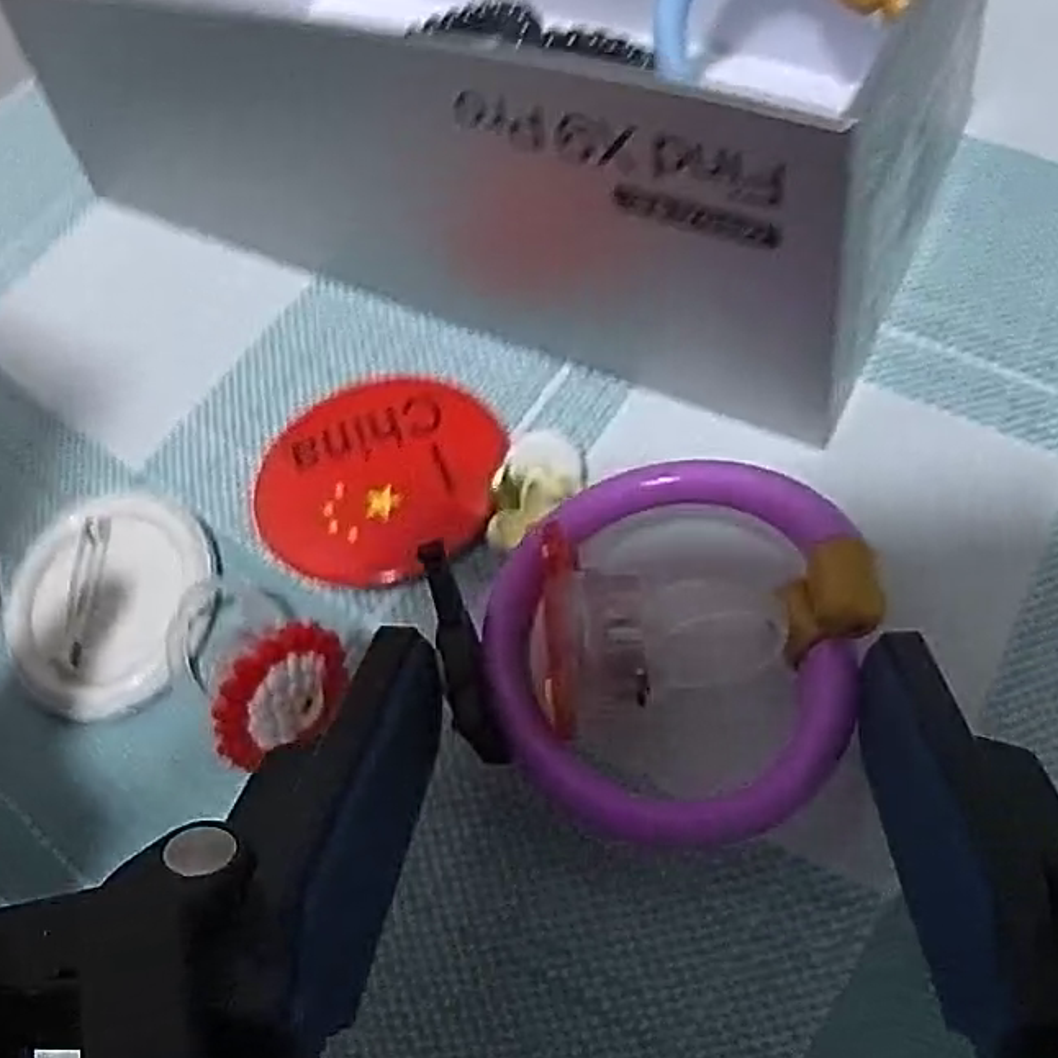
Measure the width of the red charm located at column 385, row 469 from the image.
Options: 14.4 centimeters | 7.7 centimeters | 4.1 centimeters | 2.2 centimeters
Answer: 4.1 centimeters
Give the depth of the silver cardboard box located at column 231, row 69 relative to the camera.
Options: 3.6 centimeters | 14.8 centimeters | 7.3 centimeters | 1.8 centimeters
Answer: 14.8 centimeters
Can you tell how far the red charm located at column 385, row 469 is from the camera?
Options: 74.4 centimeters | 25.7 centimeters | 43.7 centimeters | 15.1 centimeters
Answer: 15.1 centimeters
